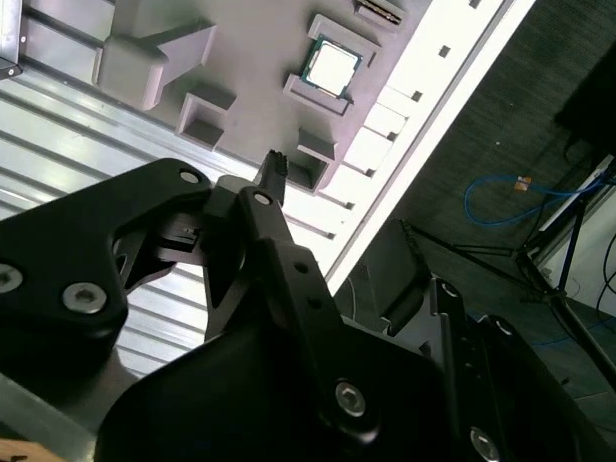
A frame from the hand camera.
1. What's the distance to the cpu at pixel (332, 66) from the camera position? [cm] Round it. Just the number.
31
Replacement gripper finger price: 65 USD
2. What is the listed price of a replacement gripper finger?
65 USD
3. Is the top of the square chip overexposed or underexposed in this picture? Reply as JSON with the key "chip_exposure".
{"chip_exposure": "overexposed"}
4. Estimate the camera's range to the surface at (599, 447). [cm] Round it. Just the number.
9
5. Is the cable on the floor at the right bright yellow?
No, the cable on the floor is blue.
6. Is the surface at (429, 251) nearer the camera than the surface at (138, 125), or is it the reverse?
surface at (138, 125)
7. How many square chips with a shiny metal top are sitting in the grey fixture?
Just one.
